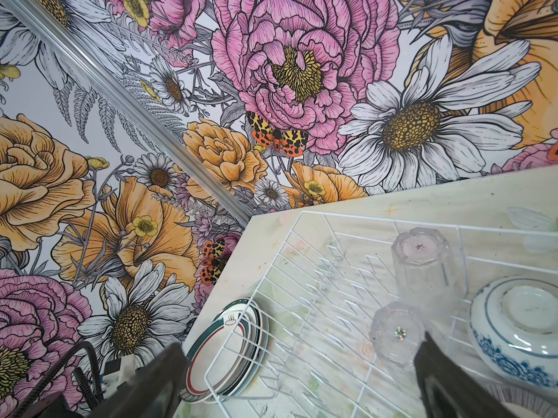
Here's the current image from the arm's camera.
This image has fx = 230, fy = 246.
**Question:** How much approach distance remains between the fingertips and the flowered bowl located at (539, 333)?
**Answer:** 86 mm.

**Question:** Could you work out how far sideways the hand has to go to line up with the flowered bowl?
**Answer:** Right: 224 mm.

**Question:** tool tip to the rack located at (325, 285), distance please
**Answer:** 411 mm.

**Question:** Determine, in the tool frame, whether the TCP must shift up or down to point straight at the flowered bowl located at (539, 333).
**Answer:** Down.

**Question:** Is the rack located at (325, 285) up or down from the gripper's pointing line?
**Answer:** Down.

